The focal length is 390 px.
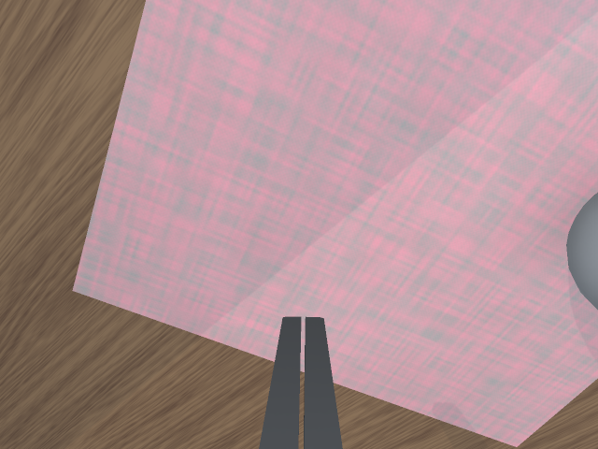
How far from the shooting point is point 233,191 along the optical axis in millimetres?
152

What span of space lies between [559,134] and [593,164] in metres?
0.019

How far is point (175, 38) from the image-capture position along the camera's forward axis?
0.418 feet

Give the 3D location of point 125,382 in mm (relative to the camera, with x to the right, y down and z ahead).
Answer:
(-89, 81, 202)

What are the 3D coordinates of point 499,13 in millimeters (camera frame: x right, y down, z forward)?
(63, -66, 123)

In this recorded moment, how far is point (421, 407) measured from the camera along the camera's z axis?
206 mm

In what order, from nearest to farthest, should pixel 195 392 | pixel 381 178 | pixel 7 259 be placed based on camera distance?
pixel 381 178 → pixel 7 259 → pixel 195 392

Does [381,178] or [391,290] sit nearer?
[381,178]

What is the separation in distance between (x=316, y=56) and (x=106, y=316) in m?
0.147

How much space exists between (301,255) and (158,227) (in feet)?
0.195

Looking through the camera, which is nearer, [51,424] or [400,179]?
[400,179]

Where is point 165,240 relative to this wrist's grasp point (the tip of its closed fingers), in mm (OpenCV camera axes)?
(-56, -18, 66)

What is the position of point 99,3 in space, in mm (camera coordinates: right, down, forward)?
(-63, -70, 124)

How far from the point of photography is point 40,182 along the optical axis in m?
0.152

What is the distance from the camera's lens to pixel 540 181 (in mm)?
148

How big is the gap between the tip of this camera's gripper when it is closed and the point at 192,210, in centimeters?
7.9

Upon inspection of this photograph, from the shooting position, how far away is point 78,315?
18.3cm

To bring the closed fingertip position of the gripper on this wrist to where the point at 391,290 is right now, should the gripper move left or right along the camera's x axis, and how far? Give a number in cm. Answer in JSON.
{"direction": "right", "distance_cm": 4.0}

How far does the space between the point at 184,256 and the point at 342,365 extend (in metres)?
0.093

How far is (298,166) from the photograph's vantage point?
0.147m

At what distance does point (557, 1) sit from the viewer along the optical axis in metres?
0.121

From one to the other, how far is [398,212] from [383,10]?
0.071 metres

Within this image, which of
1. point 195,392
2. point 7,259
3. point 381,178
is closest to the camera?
point 381,178

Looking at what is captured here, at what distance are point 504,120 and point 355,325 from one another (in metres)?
0.104

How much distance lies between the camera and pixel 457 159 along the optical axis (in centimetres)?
14.4

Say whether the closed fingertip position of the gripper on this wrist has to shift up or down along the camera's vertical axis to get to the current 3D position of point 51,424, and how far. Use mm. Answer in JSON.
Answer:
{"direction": "down", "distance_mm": 87}

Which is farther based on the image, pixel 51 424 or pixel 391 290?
pixel 51 424
